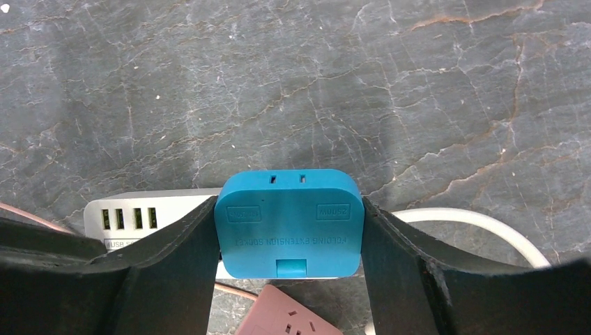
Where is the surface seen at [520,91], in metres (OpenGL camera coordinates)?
(0.129, 0.044, -0.170)

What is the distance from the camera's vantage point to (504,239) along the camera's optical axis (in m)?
0.175

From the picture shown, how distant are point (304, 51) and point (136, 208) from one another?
138 millimetres

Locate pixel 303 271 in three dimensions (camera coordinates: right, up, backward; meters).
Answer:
(0.004, -0.046, -0.136)

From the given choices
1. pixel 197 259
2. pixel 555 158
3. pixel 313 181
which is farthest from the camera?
pixel 555 158

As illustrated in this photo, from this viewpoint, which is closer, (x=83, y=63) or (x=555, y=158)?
(x=555, y=158)

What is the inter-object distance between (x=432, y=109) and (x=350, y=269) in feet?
0.350

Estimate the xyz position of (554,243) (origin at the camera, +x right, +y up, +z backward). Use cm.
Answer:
(15.0, -4.3, -17.2)

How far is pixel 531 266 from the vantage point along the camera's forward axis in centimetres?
17.4

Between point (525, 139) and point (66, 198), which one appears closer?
point (525, 139)

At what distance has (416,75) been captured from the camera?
0.178 metres

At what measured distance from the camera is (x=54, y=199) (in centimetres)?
22.0

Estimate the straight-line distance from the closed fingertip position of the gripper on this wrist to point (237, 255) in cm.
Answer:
3.6

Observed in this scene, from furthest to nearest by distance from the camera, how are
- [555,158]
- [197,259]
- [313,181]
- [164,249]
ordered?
[555,158] > [313,181] > [197,259] > [164,249]

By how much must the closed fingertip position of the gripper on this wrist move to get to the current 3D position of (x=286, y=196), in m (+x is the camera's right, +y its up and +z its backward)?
(-0.001, 0.005, 0.027)

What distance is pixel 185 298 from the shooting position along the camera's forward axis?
0.309 ft

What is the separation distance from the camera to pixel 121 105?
208 millimetres

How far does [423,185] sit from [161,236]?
14.8 centimetres

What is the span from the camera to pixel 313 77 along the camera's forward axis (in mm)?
187

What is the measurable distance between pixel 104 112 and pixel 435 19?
223 mm

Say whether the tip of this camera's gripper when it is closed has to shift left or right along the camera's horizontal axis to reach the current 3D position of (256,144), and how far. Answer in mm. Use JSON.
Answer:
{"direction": "left", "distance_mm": 22}

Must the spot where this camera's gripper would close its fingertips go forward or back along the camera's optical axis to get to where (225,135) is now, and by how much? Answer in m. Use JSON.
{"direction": "forward", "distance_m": 0.048}

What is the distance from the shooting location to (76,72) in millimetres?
211

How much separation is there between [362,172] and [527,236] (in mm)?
101

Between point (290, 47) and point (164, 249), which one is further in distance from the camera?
point (290, 47)

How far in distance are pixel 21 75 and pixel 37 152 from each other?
57 mm

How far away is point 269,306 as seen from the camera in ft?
0.566
